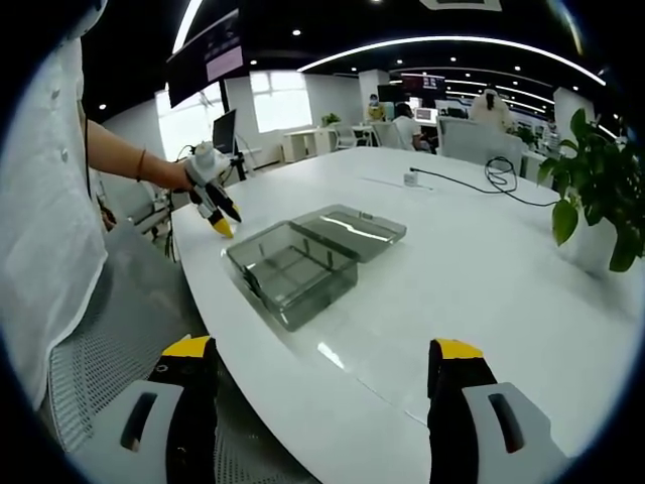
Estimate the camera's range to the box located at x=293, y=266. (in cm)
32.4 centimetres
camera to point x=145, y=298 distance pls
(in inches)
8.0 inches
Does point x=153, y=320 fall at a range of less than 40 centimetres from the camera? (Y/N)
Y
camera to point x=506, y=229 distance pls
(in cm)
32.8 centimetres
